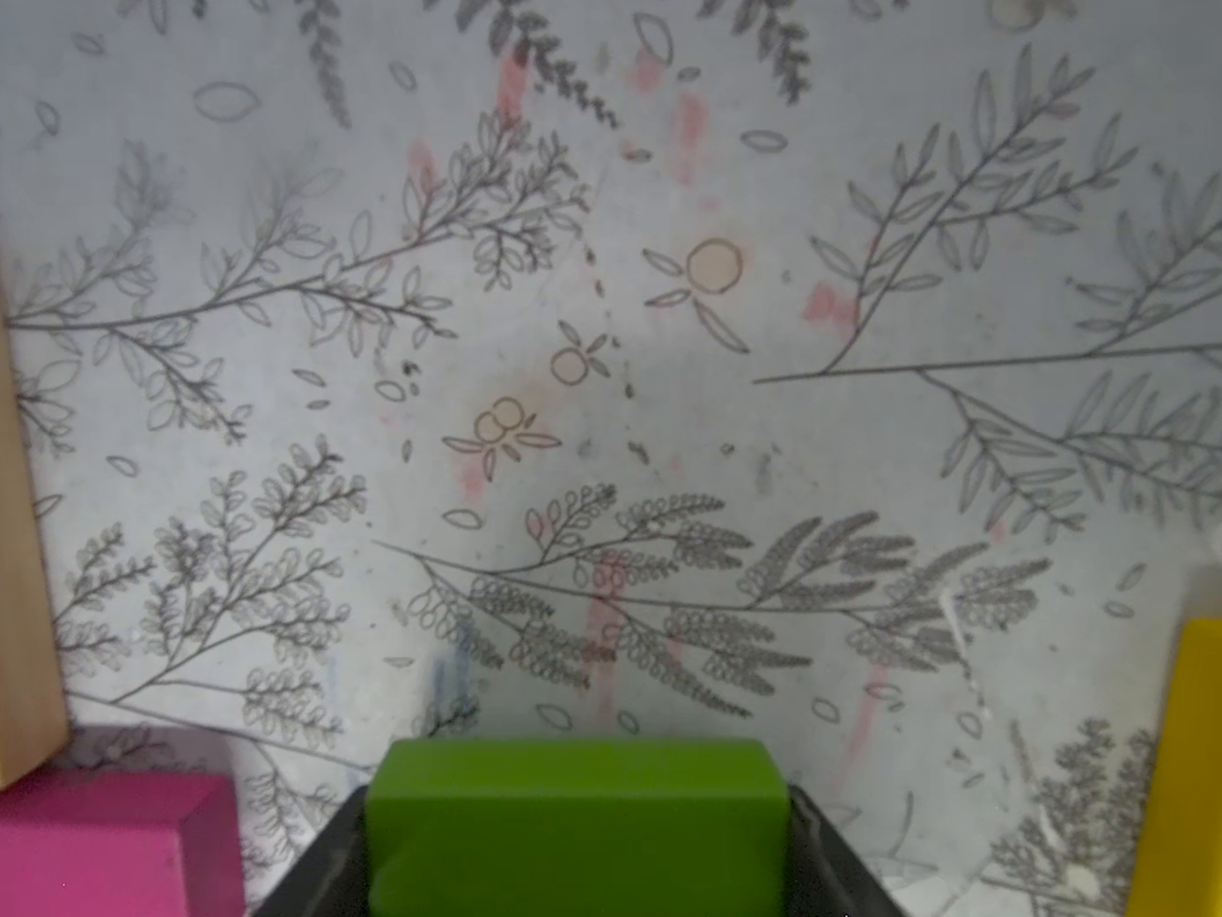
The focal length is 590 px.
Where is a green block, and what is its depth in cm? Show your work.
Pixel: (559, 861)
Edges: (370, 861), (784, 861)
Apparent size = 784 - 370 = 414 px
Physical size ~ 5.9 cm
Depth = focal length * physical size / apparent size = 590 * 5.9 / 414 = 8.4 cm
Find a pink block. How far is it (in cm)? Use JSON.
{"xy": [77, 875], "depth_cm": 9.8}
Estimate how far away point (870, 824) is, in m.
0.107
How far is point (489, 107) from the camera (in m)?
0.097
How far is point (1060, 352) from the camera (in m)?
0.096
